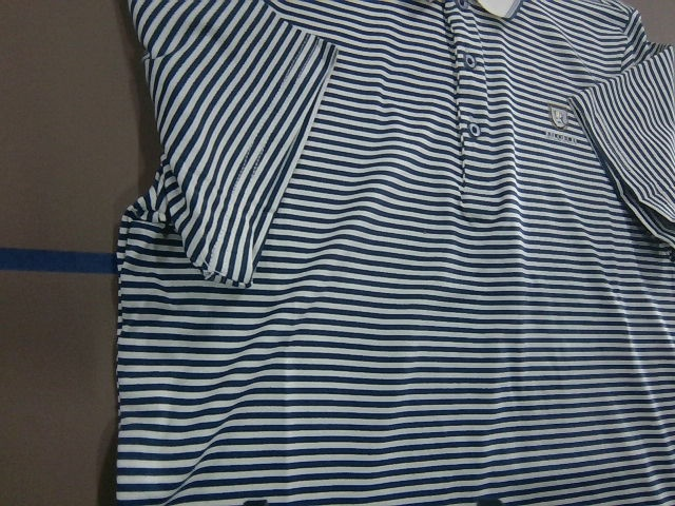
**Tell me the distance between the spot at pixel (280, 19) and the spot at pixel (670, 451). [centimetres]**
41.3

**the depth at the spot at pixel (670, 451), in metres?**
0.367

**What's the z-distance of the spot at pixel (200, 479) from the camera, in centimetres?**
23.5

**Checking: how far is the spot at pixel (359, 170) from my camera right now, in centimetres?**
30.3

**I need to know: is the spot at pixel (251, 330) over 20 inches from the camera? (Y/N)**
N

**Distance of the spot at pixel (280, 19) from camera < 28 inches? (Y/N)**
Y

